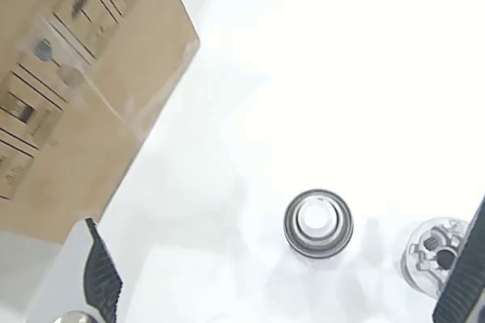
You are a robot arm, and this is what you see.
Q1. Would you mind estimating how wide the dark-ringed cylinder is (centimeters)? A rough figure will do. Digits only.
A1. 4

